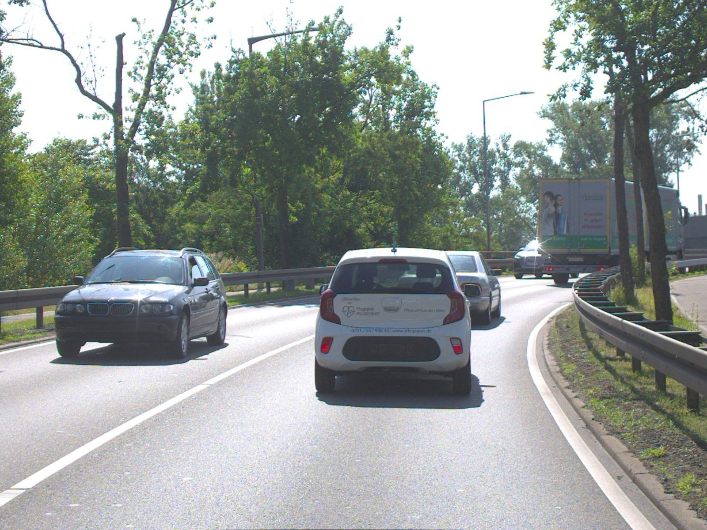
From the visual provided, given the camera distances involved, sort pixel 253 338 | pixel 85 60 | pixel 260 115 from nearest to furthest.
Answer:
pixel 253 338 → pixel 85 60 → pixel 260 115

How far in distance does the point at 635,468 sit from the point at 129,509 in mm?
3494

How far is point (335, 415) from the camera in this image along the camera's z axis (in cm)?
1323

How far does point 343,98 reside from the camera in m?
45.0

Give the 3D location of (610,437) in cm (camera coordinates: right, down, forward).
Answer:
(200, 133, 1183)

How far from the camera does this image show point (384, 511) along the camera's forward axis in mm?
8719

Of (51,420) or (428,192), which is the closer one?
(51,420)

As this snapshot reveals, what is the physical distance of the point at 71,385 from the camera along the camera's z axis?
1598cm

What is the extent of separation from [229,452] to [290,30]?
35.3 metres

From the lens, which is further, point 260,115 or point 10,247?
point 260,115

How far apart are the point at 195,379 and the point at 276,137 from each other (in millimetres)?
27399

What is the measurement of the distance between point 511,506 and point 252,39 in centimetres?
3692

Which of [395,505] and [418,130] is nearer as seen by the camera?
[395,505]

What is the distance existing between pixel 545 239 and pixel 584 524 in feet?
147

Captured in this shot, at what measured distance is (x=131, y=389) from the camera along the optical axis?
15829mm

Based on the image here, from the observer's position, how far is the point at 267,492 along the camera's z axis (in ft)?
29.9

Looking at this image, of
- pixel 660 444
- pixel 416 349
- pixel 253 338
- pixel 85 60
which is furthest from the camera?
pixel 85 60

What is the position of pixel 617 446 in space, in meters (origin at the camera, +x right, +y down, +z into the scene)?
(1.94, 1.33, 11.20)

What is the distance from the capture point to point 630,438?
447 inches

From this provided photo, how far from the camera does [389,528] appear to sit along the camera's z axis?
321 inches

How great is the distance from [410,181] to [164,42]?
29.6 m

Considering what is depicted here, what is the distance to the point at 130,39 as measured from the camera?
109 ft

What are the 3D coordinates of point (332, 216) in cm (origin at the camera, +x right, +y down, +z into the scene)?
(-83, -189, 5947)
